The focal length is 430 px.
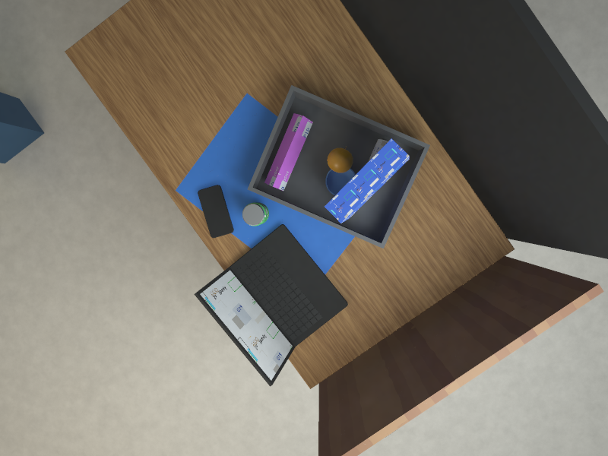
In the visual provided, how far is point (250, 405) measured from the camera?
2.26 m

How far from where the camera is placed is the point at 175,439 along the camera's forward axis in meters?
2.28

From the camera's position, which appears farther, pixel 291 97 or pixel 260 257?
pixel 260 257

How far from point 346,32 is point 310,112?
241mm

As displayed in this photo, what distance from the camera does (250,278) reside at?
1248 millimetres

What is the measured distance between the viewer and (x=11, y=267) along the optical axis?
2.25 metres

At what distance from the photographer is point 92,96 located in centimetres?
218.4

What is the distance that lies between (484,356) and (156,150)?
1008 mm

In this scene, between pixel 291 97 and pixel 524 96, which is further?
pixel 291 97

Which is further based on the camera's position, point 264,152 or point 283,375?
point 283,375

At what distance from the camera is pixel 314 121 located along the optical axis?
1.22 metres

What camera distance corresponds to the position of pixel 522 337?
0.94 meters

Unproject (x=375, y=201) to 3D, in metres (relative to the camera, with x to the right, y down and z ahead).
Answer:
(0.202, -0.077, 1.231)

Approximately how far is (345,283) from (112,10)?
6.127ft

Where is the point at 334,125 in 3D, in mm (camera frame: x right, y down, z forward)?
(85, -290, 1222)

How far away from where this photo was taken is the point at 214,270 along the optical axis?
2.22m

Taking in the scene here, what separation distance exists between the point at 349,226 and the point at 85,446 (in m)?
2.04
